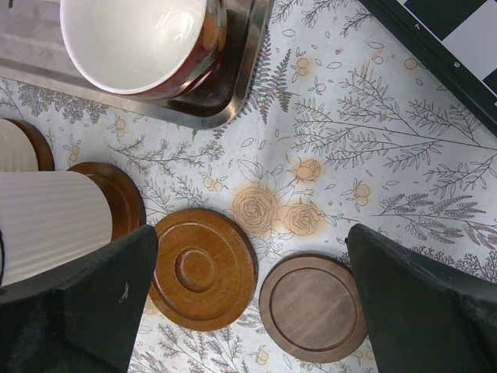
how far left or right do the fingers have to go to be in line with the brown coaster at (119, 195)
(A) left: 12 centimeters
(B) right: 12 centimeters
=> (A)
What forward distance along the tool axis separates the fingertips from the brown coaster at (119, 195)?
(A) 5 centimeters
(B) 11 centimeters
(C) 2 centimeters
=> (B)
